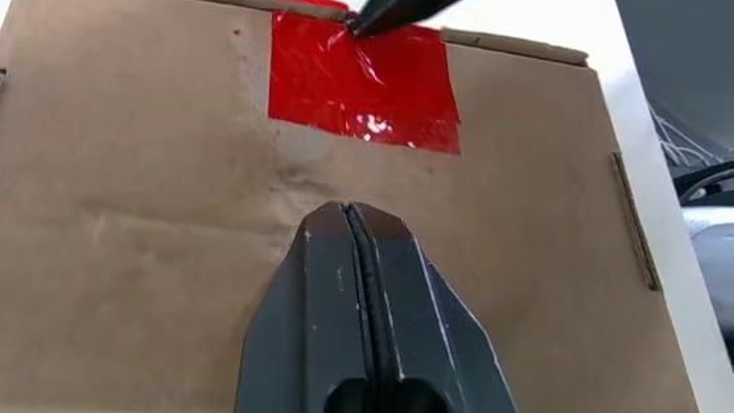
| lens-to-red tape distance (meters) | 0.124 |
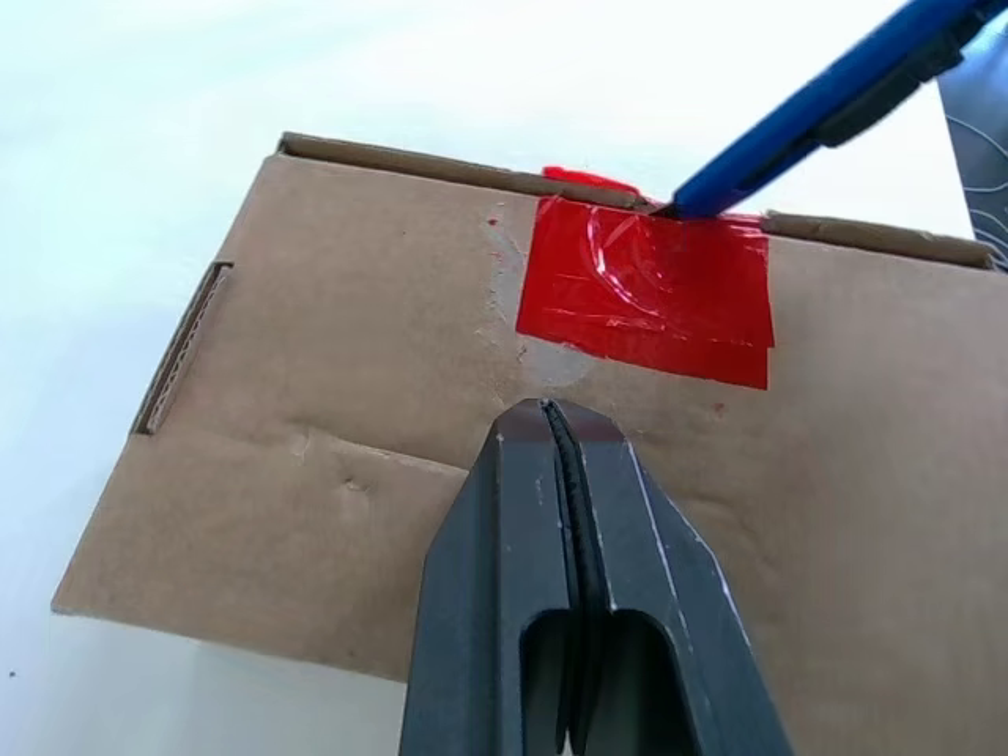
| lens-to-red tape near (667, 295) distance (meters) | 0.120 |
